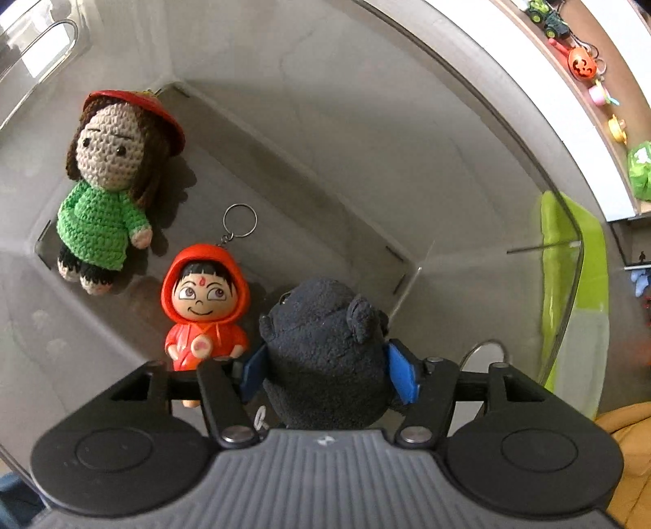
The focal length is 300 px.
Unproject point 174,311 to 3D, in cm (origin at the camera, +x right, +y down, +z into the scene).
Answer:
(-8.4, 1.8, 15.1)

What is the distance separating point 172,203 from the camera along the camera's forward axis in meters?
0.207

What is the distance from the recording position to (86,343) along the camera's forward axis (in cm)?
17.4

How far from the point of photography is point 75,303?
0.566ft

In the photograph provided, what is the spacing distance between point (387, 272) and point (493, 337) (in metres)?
0.136

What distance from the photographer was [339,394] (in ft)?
0.385

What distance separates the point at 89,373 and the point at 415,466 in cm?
23.9

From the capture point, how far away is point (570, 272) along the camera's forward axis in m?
0.309

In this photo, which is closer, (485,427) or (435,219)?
(485,427)

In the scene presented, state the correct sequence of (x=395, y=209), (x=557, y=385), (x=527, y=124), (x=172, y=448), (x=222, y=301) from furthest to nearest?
(x=527, y=124), (x=557, y=385), (x=395, y=209), (x=222, y=301), (x=172, y=448)

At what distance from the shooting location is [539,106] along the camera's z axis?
924 millimetres

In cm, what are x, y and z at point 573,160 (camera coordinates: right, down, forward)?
(117.0, -56.7, 101.5)

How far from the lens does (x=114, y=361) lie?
7.16 inches

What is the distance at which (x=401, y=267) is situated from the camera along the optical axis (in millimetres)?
256

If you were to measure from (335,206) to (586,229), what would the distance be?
1.310 feet

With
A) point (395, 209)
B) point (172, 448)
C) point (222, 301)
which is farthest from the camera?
point (395, 209)

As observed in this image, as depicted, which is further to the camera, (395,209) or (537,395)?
(395,209)

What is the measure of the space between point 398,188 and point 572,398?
39.7 cm

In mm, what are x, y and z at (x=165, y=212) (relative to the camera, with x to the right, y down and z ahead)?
(-124, -51, 205)

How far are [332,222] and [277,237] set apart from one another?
0.045 metres

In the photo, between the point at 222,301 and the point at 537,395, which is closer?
the point at 537,395

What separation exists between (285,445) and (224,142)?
0.229m

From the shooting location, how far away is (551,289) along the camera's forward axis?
296mm
